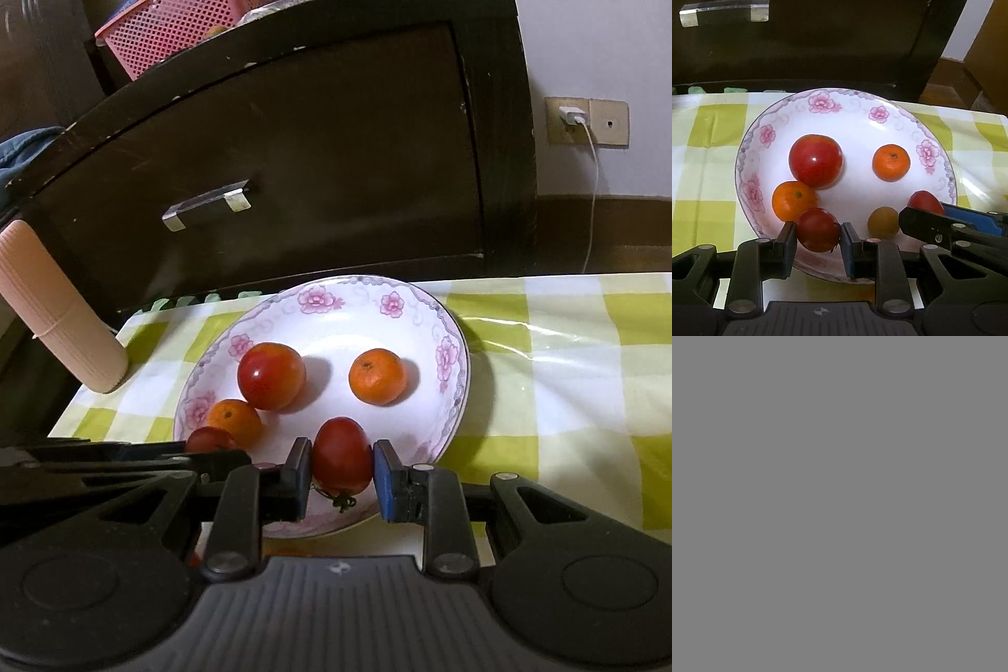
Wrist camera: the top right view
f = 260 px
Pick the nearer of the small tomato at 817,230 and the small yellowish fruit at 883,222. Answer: the small tomato
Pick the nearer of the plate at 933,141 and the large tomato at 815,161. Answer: the large tomato
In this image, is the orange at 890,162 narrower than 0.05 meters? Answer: yes
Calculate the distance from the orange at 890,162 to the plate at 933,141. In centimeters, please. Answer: 5.5 centimeters
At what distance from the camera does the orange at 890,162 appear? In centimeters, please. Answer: 21.6 centimeters
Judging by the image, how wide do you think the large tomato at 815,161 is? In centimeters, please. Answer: 4.3 centimeters
